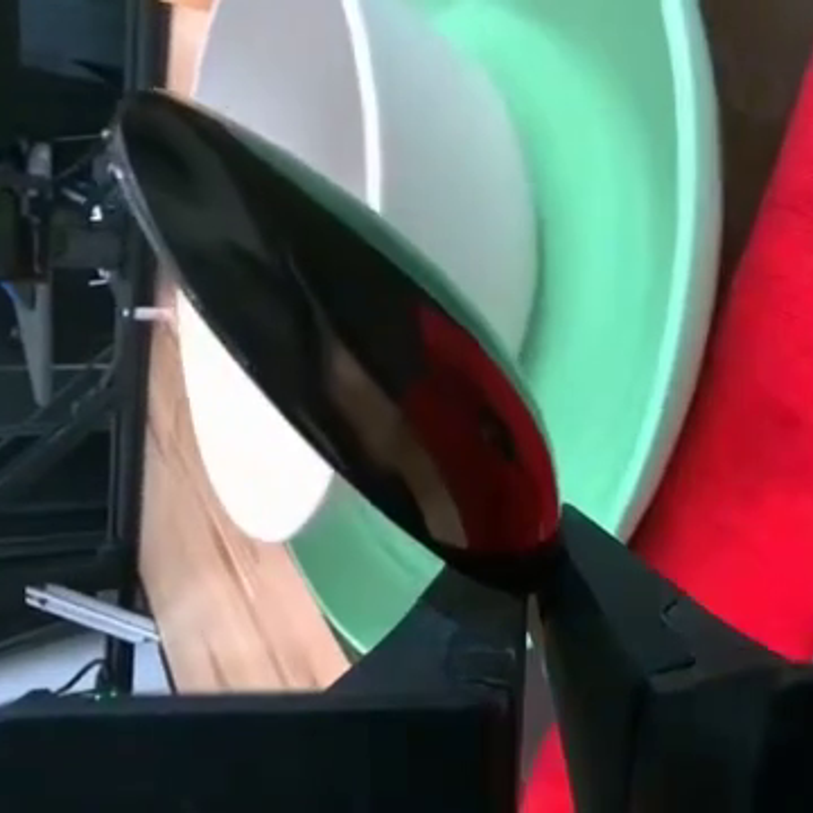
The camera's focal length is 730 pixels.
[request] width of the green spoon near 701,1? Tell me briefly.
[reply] This image doesn't seem to have a green spoon in it.
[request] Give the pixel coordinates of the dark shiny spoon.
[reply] 330,339
